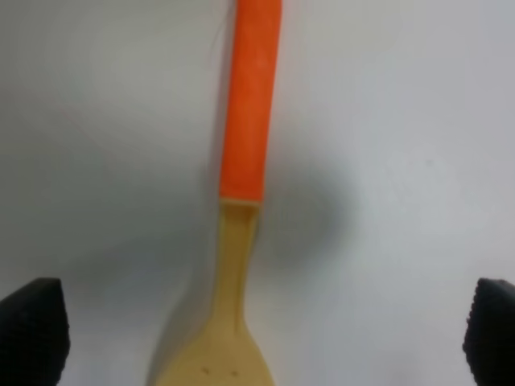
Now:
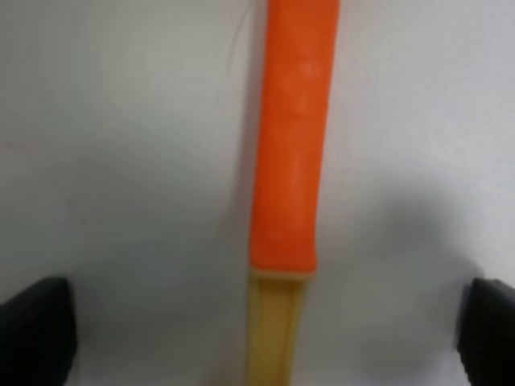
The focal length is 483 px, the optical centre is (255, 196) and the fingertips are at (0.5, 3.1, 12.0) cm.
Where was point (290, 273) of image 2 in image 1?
[246, 200]
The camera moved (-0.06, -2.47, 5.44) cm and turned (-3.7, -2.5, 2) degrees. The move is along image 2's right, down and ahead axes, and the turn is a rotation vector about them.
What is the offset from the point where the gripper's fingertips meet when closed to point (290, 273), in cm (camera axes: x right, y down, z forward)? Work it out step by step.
Match in image 1: (246, 200)
Lens distortion: small
Without the rotation = (246, 200) rotated by (3.7, 2.5, -2) degrees = (267, 169)
Shift in y = 169 - 273 = -104 px
Pixels from centre = 169 - 196 = -27 px
Depth = (focal length * move down - pixels from centre * move ahead) / shift = (483 * (-2.47) - (-27) * 5.44) / (-104) = (-1193.01 - (-146.88)) / (-104) = -1046.13 / (-104) = 10.1 cm
Right of the camera = (x - centre x) * depth / focal length = (290 - 255) * 10.1 / 483 = 0.7 cm
Down from the camera = (y - centre y) * depth / focal length = (273 - 196) * 10.1 / 483 = 1.6 cm
Offset = (right, down, depth) - fingertips = (0.7, 1.6, 10.1) - (0.5, 3.1, 12.0) = (0.2, -1.5, -1.9) cm
Would the fingertips close on that exact spot? no
